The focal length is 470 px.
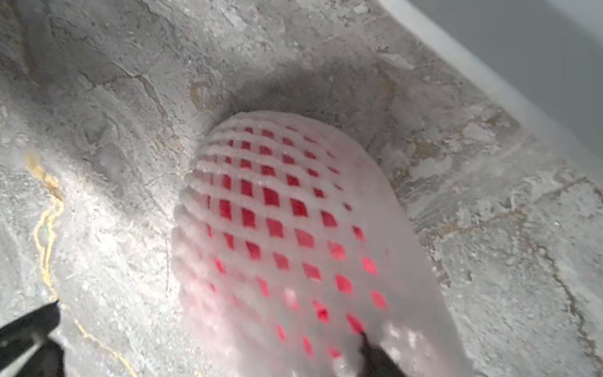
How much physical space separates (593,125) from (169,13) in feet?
0.60

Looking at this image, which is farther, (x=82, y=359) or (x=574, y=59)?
(x=82, y=359)

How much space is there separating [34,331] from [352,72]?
0.499ft

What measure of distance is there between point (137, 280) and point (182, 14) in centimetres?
12.1

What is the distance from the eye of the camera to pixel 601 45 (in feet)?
0.68

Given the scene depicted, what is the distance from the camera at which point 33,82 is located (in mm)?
206

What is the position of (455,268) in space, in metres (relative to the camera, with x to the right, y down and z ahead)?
(0.063, 0.030, 0.227)

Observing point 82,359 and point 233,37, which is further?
point 82,359

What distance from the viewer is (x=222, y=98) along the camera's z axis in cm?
20.9

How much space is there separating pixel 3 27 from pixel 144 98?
0.08 metres

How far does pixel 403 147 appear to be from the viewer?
215mm

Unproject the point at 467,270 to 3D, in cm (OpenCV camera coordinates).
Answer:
(6.8, 3.0, 22.7)

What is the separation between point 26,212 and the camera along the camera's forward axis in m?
0.22

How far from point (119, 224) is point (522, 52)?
19.1 centimetres

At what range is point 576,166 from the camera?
152 mm

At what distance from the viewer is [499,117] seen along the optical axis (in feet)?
0.70

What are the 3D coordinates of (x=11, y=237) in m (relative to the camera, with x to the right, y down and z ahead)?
(-0.148, 0.024, 0.223)

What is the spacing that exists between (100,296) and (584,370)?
0.22 metres

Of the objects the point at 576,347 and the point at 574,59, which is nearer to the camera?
the point at 574,59

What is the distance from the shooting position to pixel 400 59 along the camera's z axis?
0.681ft

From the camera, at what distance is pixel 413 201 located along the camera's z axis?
22.0 centimetres
